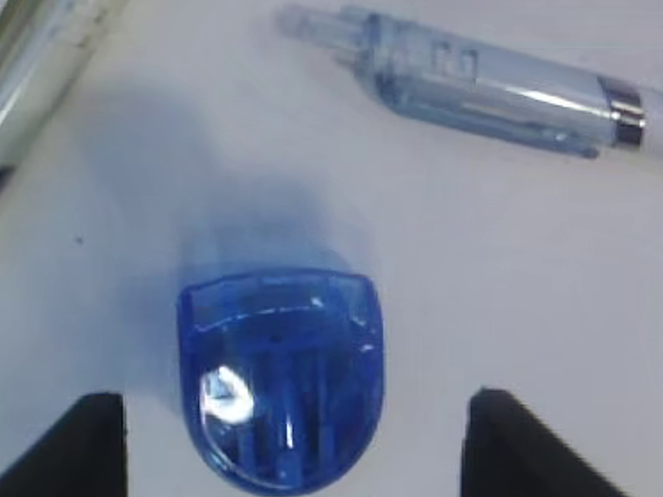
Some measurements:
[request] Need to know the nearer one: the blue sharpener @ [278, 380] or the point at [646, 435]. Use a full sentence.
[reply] Between the point at [646, 435] and the blue sharpener @ [278, 380], the nearer to the camera turns out to be the blue sharpener @ [278, 380].
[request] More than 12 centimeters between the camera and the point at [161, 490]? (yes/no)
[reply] yes
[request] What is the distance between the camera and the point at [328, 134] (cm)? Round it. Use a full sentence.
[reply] From where the picture was taken, the point at [328, 134] is about 16 centimeters away.
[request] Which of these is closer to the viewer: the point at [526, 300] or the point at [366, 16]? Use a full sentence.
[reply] Of the point at [526, 300] and the point at [366, 16], the one in front from the camera's view is the point at [366, 16].
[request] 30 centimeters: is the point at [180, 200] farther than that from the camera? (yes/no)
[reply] no
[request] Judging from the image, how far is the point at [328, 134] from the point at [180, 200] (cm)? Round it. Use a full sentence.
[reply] The real-world distance between the point at [328, 134] and the point at [180, 200] is approximately 3 centimeters.
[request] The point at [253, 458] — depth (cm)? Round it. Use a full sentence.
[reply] From the viewpoint of this photo, the point at [253, 458] is 16 centimeters away.
